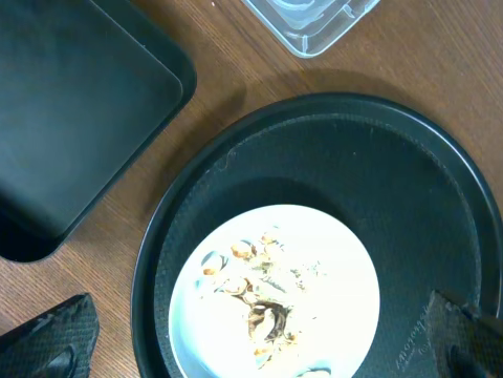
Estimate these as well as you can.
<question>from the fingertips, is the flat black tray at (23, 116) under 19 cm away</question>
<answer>no</answer>
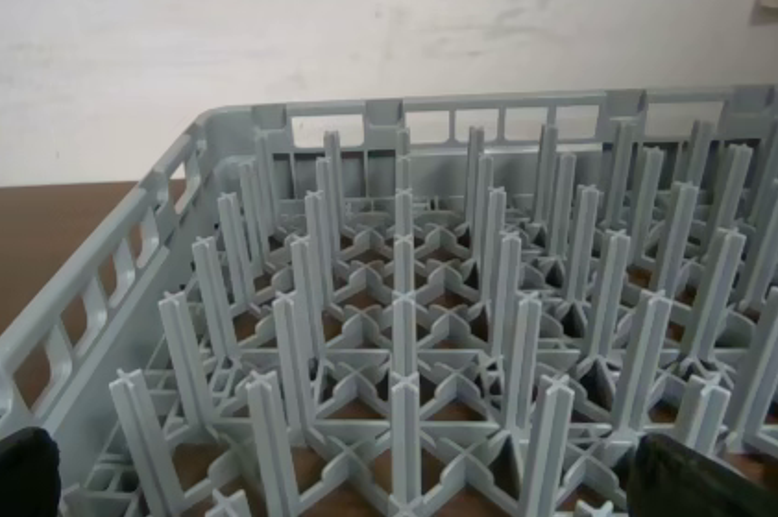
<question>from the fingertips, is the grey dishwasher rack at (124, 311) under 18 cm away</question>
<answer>no</answer>
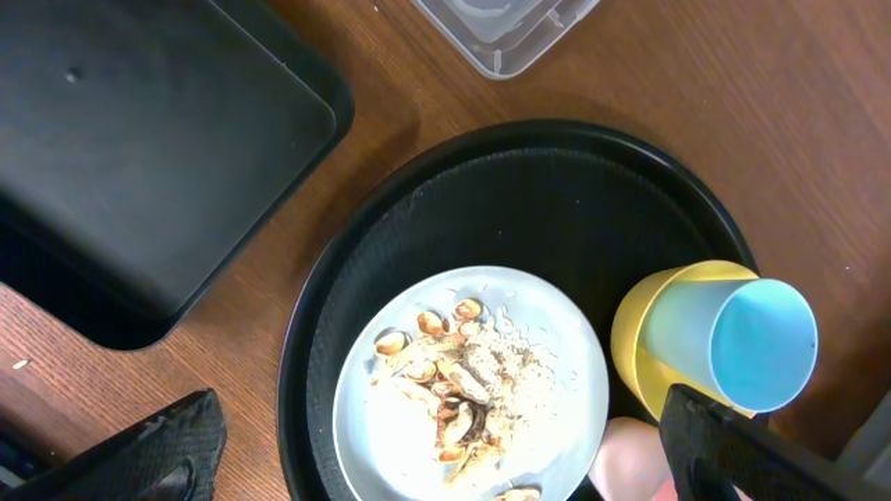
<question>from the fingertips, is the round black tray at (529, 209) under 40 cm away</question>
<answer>yes</answer>
